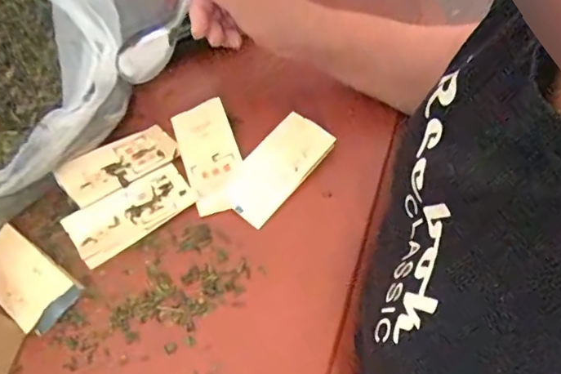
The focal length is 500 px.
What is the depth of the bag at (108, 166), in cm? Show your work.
Edges: (64, 191), (170, 137)
True size ≈ 10.8 cm
Size in pixels = √((170 − 64)² + (191 − 137)²) = 119 px
Depth = focal length × true size / size in pixels = 500 × 10.8 / 119 = 45.4 cm
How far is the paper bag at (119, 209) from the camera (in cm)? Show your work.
Edges: (74, 246), (185, 180)
True size ≈ 11.2 cm
Size in pixels = √((185 − 74)² + (246 − 180)²) = 129 px
Depth = focal length × true size / size in pixels = 500 × 11.2 / 129 = 43.4 cm
